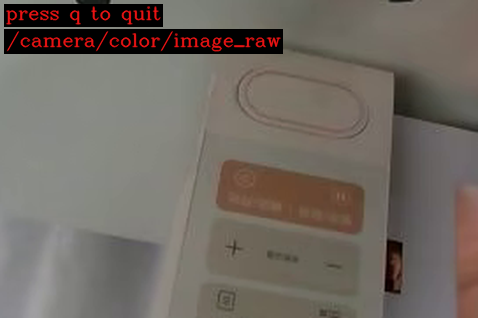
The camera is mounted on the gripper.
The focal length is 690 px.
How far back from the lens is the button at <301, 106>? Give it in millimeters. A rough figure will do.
It's 298 mm away.
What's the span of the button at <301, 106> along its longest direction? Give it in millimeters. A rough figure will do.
It's 57 mm long.
